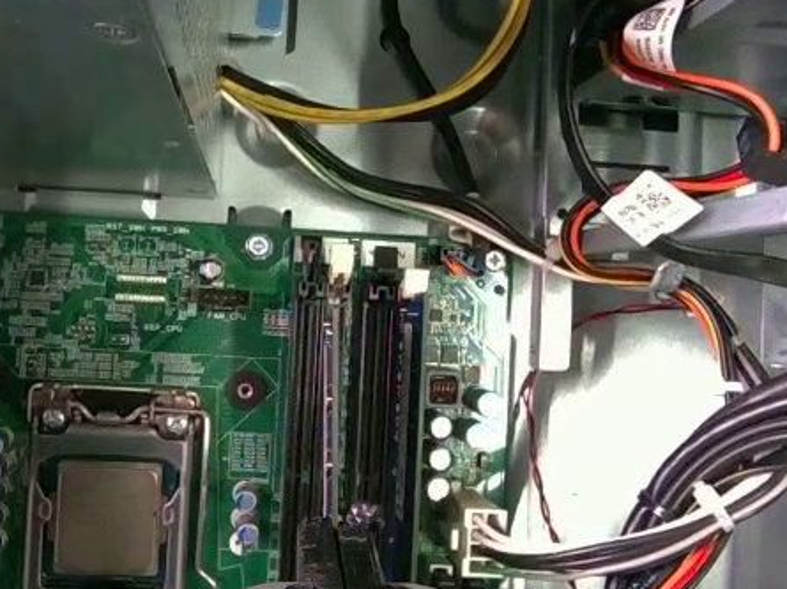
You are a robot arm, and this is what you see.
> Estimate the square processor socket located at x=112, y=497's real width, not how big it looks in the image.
3.0 centimetres
